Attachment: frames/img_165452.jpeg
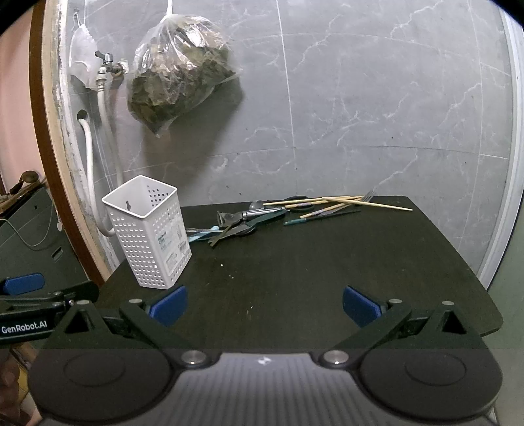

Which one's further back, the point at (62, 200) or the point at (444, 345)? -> the point at (62, 200)
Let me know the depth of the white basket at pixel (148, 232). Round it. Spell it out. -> thirty-two centimetres
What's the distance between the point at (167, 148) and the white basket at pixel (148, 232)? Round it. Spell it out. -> thirty-nine centimetres
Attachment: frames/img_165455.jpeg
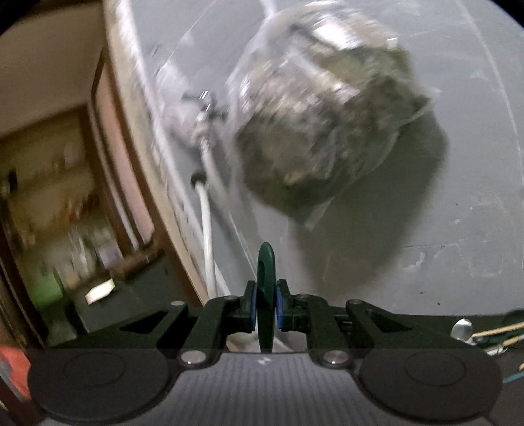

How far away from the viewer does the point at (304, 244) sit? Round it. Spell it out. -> forty-six centimetres
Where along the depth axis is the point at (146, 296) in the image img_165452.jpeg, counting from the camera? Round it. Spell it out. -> thirty-six centimetres
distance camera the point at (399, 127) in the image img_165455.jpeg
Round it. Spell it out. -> twenty-one centimetres
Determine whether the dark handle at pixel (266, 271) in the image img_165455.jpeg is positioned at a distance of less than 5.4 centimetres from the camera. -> no
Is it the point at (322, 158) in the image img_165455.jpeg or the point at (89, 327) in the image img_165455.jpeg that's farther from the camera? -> the point at (89, 327) in the image img_165455.jpeg
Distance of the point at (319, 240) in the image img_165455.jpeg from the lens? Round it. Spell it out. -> forty-four centimetres
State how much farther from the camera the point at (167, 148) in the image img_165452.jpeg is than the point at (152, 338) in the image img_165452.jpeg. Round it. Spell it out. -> fifty-six centimetres
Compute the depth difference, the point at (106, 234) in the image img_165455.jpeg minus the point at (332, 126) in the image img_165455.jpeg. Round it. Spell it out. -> one hundred twelve centimetres
